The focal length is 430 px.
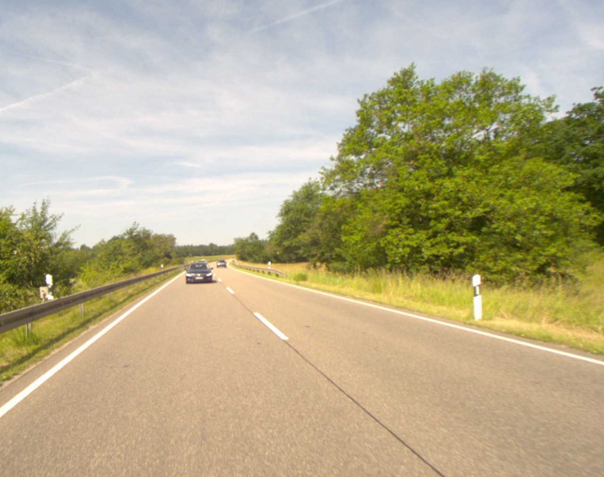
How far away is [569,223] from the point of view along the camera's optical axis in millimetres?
30393

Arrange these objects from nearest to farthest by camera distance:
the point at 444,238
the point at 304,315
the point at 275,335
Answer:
1. the point at 275,335
2. the point at 304,315
3. the point at 444,238

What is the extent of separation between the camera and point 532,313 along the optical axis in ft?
39.6

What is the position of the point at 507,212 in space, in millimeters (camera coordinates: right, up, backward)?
(9466, 1158, -24629)

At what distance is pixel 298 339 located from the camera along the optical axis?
902cm

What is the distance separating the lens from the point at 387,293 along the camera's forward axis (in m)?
19.2

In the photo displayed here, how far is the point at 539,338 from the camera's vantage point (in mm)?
9719

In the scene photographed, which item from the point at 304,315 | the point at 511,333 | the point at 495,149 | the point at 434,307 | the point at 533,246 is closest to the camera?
the point at 511,333

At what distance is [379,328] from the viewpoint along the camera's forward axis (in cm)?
1055

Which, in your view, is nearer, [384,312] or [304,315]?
[304,315]

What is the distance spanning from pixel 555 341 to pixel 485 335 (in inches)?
43.3

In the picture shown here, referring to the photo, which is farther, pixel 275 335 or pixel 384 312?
pixel 384 312

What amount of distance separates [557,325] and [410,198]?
1623 centimetres

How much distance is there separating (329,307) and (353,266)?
16.6 m

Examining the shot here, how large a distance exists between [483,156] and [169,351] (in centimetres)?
2188

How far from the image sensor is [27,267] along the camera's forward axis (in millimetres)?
14785

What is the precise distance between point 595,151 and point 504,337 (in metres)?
62.1

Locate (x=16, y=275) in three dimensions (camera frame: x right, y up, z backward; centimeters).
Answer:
(-1124, -143, -1480)

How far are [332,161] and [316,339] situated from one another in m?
24.9

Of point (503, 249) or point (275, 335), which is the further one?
point (503, 249)

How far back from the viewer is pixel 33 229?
16.2 metres

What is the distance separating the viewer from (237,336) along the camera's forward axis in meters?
9.18

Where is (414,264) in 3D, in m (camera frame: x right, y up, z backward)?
(5.92, -1.56, -27.06)
